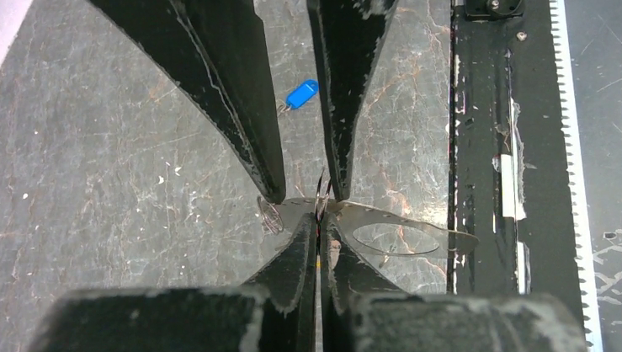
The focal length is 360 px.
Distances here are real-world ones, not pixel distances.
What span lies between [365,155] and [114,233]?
32.3 centimetres

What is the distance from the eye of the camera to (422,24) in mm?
469

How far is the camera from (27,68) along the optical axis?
59.4 centimetres

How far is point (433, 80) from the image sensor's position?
438mm

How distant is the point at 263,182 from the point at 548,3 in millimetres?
494

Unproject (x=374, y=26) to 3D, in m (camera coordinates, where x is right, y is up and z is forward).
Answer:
(0.013, 0.031, 0.075)

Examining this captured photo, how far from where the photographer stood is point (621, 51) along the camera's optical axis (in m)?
0.399

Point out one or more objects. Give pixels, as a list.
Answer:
- yellow key (321, 204)

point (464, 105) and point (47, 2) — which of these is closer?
point (464, 105)

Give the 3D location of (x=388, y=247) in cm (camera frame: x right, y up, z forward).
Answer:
(8.2, -7.5, 38.2)

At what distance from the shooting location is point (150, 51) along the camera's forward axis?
0.081 m

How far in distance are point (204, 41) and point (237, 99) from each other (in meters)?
0.019

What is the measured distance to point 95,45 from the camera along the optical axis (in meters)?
0.580

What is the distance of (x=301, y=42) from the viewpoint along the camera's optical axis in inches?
19.63

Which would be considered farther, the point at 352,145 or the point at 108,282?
the point at 108,282

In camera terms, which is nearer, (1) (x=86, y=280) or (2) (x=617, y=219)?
(2) (x=617, y=219)

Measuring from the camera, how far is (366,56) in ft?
0.268

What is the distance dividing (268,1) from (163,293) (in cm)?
57.4
